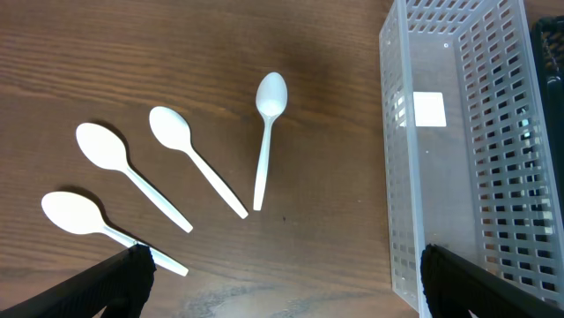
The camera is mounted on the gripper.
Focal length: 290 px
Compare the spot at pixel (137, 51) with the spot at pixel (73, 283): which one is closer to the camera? spot at pixel (73, 283)
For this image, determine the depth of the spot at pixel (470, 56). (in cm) 34.5
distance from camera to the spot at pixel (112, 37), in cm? 35.4
